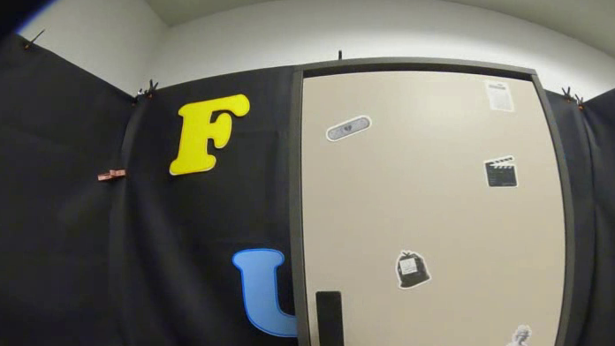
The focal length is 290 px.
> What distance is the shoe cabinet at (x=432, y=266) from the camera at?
About 32.5cm from the camera.
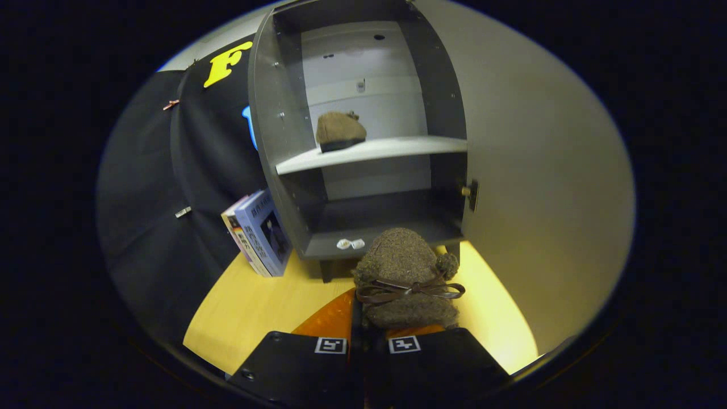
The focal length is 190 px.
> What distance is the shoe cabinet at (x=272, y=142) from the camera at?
About 26.3cm from the camera.
